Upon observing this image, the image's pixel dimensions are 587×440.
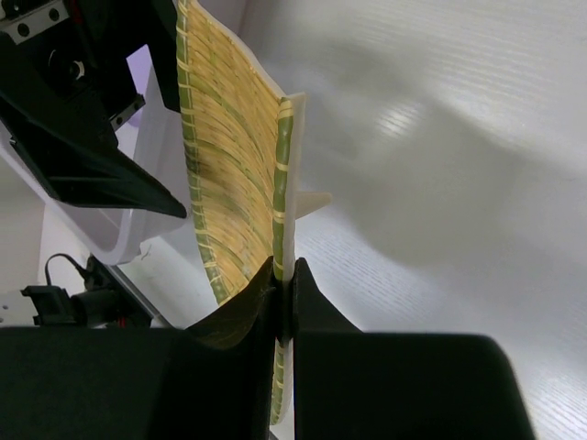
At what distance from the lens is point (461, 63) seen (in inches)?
10.92

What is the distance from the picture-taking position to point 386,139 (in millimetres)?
319

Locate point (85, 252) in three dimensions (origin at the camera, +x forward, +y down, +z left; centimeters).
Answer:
(66.2, 6.5, 40.0)

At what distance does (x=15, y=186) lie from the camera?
26.50 inches

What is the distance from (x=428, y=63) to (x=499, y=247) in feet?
0.518

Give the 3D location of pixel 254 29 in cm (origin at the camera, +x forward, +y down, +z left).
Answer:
(38.7, -20.3, 5.1)

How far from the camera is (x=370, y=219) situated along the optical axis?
337 millimetres

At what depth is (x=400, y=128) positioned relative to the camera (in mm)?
311

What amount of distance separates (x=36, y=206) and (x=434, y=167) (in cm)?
77.3

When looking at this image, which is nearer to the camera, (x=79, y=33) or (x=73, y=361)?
(x=73, y=361)

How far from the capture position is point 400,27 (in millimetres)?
300

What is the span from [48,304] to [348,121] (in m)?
0.482

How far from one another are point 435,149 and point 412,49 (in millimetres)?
86

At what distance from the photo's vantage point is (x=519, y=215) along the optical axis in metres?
0.267

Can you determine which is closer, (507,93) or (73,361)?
(73,361)

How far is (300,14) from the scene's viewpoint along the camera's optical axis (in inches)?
13.91

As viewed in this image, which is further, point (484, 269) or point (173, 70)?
point (484, 269)

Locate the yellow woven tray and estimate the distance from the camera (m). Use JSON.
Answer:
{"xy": [229, 183], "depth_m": 0.232}
